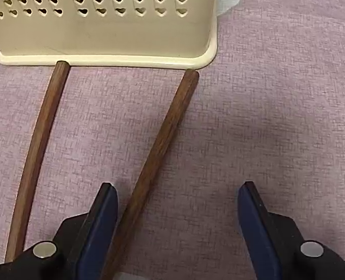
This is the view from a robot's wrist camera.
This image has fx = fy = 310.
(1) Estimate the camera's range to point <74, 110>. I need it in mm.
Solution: 151 millimeters
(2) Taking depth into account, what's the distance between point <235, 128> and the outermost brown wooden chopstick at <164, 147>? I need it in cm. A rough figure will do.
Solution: 3 centimeters
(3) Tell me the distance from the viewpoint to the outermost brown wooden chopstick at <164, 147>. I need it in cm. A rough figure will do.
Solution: 14 centimeters
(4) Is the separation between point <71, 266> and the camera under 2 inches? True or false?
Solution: false
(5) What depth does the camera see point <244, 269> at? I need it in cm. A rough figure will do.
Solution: 12 centimeters
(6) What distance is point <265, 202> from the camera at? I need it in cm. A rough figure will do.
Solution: 13 centimeters
